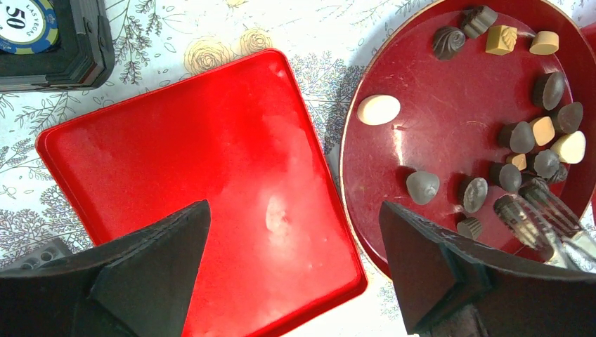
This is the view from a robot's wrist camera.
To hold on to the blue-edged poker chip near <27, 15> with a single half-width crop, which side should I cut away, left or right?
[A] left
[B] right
B

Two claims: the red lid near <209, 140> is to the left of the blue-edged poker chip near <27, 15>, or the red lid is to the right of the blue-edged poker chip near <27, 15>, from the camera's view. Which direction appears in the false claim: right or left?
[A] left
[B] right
A

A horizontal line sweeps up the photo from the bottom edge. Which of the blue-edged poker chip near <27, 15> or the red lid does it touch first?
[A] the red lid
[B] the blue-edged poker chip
A

